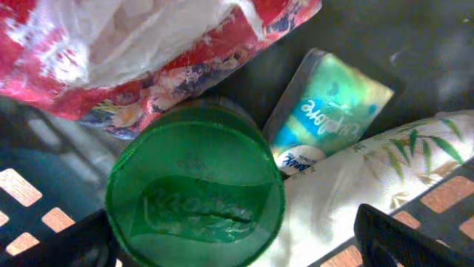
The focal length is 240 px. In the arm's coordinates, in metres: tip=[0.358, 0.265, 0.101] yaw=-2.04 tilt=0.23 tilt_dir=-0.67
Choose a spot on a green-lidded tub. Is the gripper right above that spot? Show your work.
Green-lidded tub: at (197, 188)
Spot straight below the gripper: (235, 219)
Offset right in the image ≈ -0.014 m
Offset up in the image ≈ 0.015 m
Image right, in the arm's axes = (cos(yaw), sin(yaw)) = (cos(-2.04), sin(-2.04)) = (-0.452, -0.892)
Image up, in the arm's axes = (-sin(yaw), cos(yaw)) = (0.892, -0.452)
Move = offset right · image right + offset up · image up = -0.014 · (-0.452, -0.892) + 0.015 · (0.892, -0.452) = (0.020, 0.006) m
Target = tip + move = (0.358, 0.265) + (0.020, 0.006) = (0.378, 0.271) m
Length of the move = √(0.020² + 0.006²) = 0.021 m
Lined up (within 0.02 m)? 0.021 ≥ 0.02, so no
